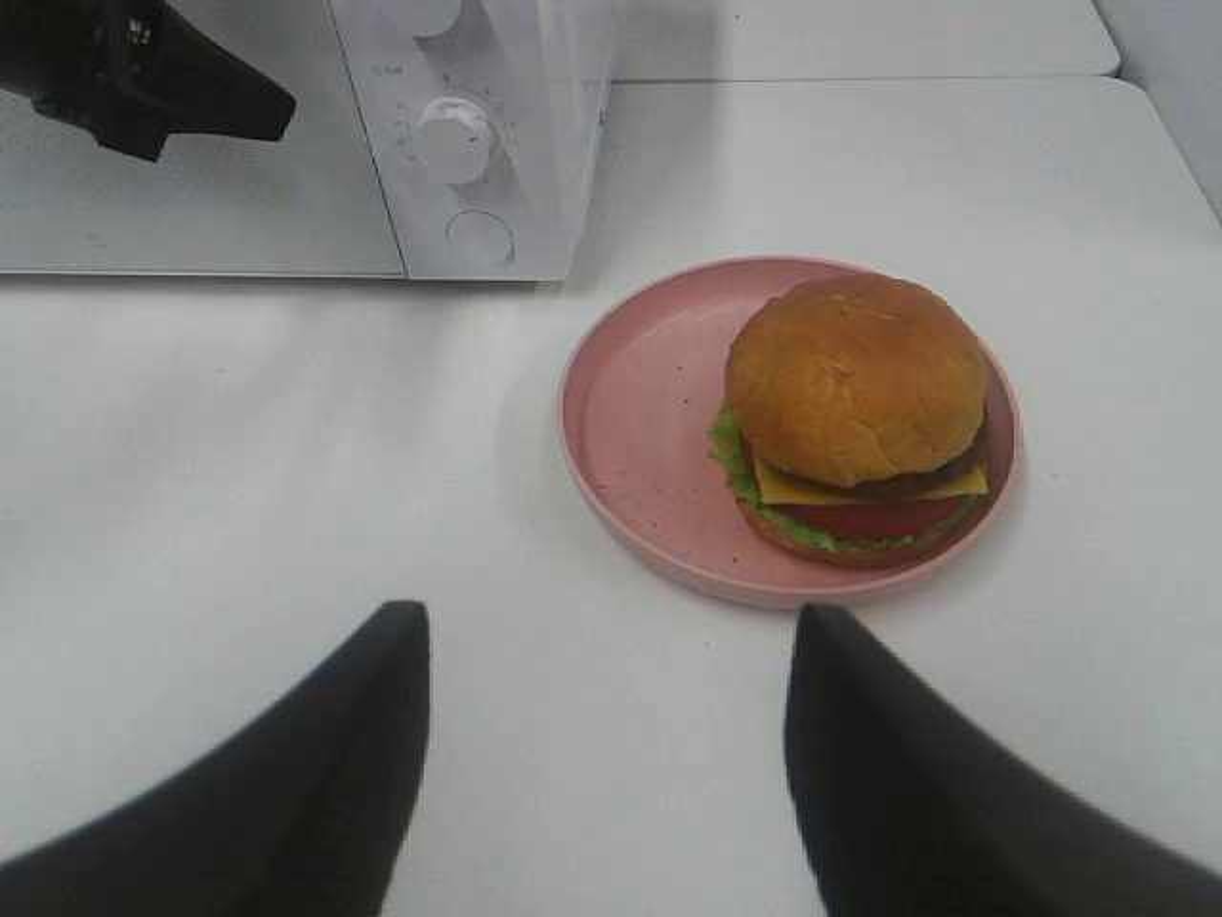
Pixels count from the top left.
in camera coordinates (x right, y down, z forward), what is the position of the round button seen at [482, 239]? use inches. -2.7, -3.8, 19.6
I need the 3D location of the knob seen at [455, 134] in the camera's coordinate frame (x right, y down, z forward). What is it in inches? -2.8, -5.2, 17.1
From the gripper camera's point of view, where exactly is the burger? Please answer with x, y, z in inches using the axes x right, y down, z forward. 3.5, 0.1, 14.1
